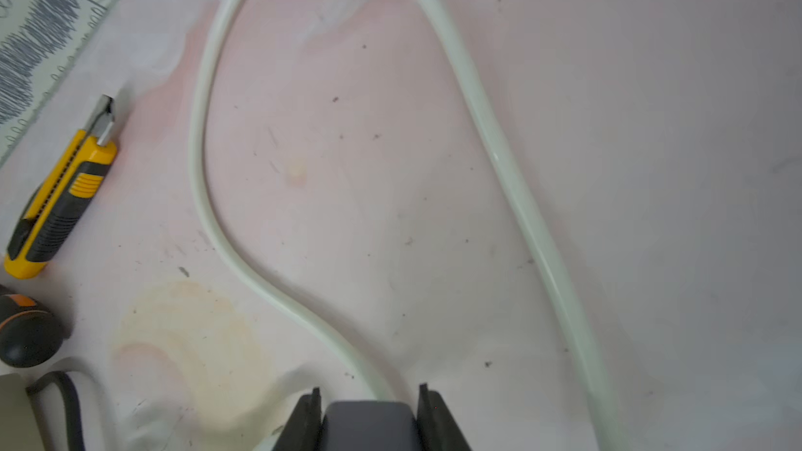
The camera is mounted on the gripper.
Please find the distance between the plug at x=369, y=444 and the gripper's fingertips.
1.6 centimeters
